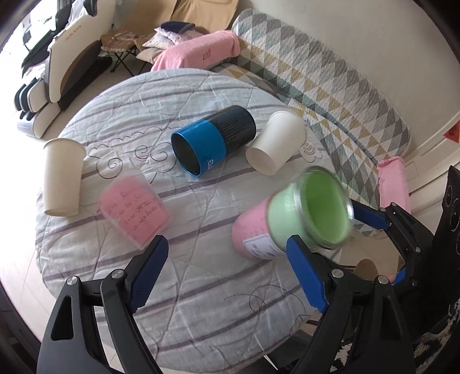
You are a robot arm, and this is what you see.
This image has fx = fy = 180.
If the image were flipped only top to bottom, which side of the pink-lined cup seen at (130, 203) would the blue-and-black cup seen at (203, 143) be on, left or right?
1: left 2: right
2

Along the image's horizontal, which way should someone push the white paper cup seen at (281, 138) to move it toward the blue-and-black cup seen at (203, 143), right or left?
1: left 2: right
1

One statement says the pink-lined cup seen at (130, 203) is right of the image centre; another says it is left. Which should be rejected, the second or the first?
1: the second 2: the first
2

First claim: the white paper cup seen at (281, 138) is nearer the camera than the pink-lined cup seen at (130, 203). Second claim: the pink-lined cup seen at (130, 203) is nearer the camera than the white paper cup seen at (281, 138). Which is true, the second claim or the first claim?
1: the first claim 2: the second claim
2

